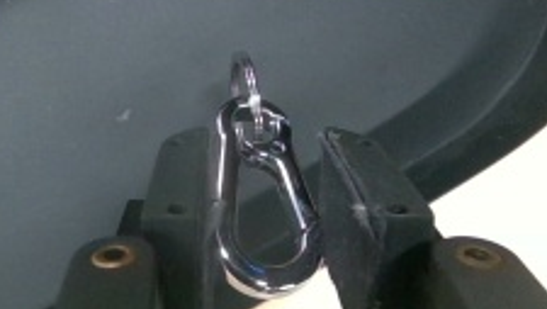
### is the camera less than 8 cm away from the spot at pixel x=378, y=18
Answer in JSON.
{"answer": false}

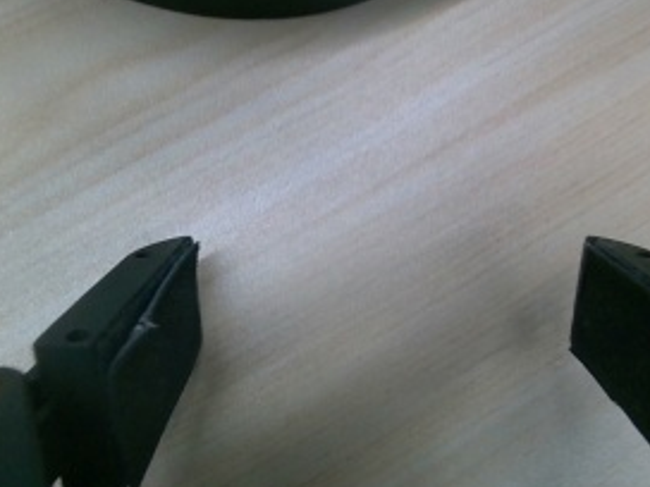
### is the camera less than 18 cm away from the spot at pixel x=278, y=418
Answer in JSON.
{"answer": true}

